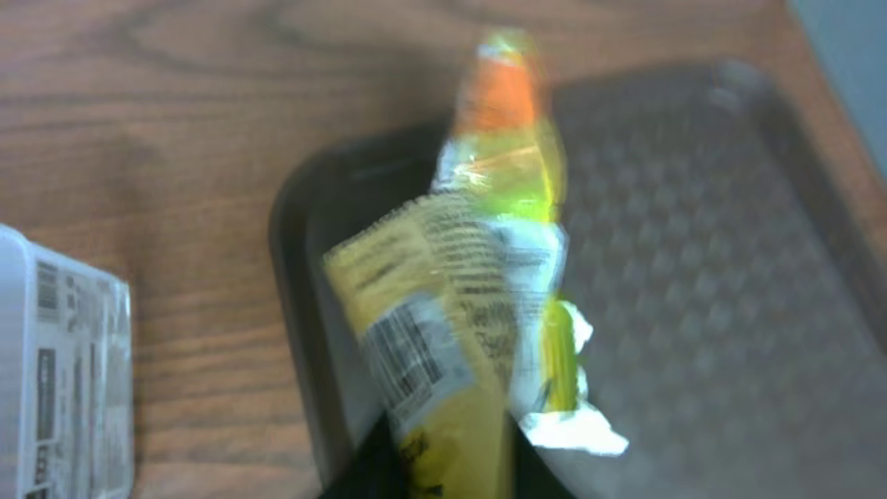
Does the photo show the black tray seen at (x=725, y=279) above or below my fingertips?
above
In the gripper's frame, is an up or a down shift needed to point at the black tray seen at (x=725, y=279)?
down
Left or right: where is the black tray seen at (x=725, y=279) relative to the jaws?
right
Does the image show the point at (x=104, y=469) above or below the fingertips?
below
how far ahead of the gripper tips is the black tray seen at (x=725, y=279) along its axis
about 143 mm
